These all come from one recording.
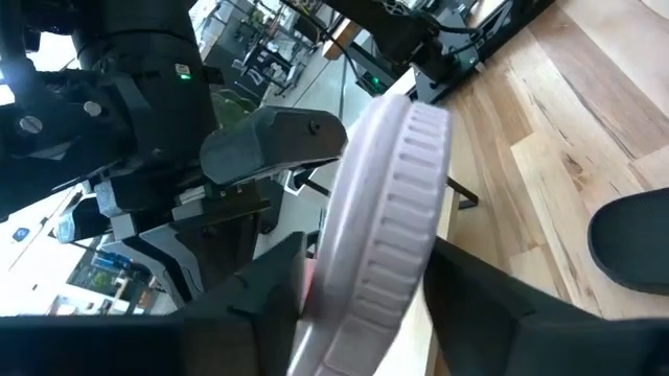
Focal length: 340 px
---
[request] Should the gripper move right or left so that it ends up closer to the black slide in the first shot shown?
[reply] right
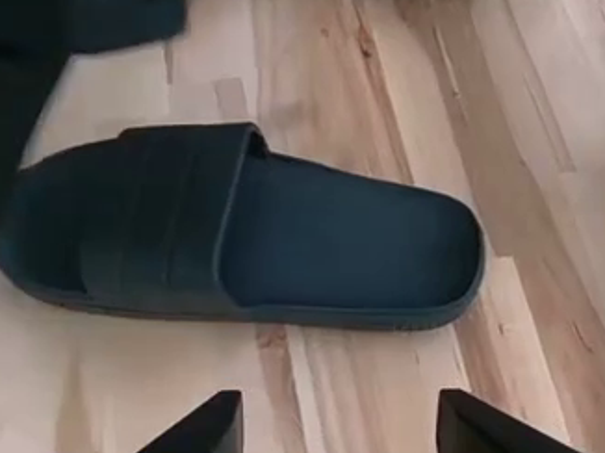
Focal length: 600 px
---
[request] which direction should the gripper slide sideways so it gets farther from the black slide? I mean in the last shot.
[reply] right
